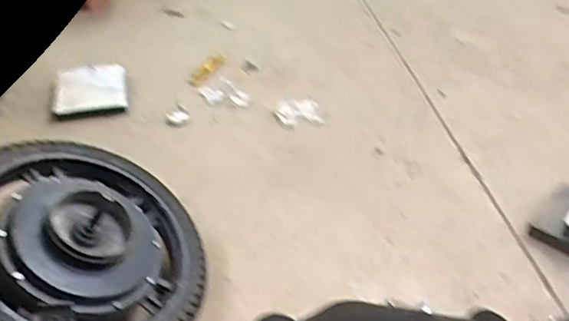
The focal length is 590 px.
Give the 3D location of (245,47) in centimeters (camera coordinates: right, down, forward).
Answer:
(-10.8, -30.9, 159.8)

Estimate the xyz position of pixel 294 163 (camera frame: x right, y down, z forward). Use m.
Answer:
(0.019, 0.005, 1.185)

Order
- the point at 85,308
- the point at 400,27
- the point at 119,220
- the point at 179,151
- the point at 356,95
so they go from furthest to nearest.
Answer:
1. the point at 400,27
2. the point at 356,95
3. the point at 179,151
4. the point at 119,220
5. the point at 85,308

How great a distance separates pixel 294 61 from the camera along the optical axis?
5.262 feet

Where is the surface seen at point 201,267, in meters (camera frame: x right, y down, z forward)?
(-0.127, 0.163, 0.891)

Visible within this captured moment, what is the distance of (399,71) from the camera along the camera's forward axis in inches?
57.27

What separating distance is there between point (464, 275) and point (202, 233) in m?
0.446

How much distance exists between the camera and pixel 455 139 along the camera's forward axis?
125.5 cm

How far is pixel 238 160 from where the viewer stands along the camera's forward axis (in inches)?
46.63

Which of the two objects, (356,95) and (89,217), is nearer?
(89,217)

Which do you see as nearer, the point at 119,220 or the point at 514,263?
the point at 119,220

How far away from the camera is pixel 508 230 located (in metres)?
1.009

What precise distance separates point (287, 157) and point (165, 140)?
0.270 metres

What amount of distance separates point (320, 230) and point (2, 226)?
501mm

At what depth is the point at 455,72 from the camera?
4.782 ft

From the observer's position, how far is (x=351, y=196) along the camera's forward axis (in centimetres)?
107.4

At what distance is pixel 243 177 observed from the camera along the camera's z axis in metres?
1.143

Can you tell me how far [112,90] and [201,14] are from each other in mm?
500

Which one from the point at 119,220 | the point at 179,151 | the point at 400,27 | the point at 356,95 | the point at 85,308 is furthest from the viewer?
the point at 400,27

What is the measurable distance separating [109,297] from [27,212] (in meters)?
0.158

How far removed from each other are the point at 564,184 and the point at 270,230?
56.2 cm

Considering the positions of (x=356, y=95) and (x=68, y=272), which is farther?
(x=356, y=95)

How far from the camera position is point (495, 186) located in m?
1.131
